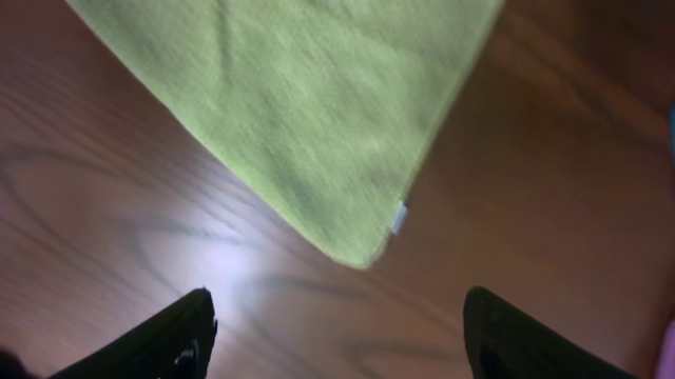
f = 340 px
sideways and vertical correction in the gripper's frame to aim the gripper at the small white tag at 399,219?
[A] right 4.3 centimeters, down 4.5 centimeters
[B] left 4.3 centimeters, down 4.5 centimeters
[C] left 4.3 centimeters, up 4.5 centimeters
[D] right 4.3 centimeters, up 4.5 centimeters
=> [A]
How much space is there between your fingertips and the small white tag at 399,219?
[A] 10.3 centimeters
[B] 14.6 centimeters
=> [B]
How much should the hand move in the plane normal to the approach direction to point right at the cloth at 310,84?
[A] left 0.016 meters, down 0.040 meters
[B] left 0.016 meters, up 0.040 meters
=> [B]
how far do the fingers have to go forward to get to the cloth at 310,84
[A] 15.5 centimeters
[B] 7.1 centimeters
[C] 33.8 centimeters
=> [A]
